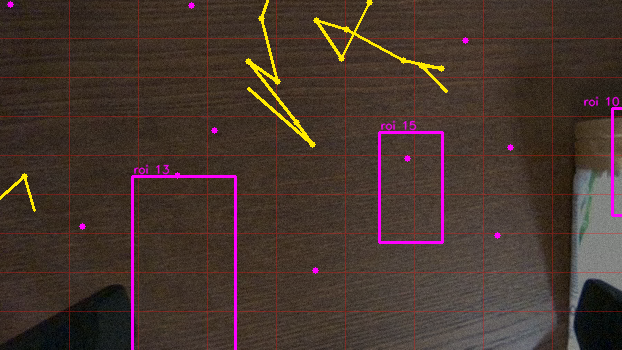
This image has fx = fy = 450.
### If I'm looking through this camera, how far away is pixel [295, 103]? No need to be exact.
The camera is separated from pixel [295, 103] by 248 millimetres.

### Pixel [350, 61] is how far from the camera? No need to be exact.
Pixel [350, 61] lies at roughly 251 millimetres from the camera.

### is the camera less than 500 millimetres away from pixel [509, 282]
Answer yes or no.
Yes.

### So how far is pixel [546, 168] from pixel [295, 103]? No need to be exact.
Taking depth into account, pixel [546, 168] and pixel [295, 103] are 158 millimetres apart.

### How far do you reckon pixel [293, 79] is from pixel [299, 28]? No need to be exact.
Going straight from pixel [293, 79] to pixel [299, 28] covers 29 millimetres.

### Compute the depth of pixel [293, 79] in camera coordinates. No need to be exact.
In this image, the depth of pixel [293, 79] is roughly 248 millimetres.

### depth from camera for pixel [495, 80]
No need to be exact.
From where the picture was taken, pixel [495, 80] is about 260 millimetres away.

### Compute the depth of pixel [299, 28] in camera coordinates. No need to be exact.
In camera coordinates, pixel [299, 28] has a depth of 249 millimetres.

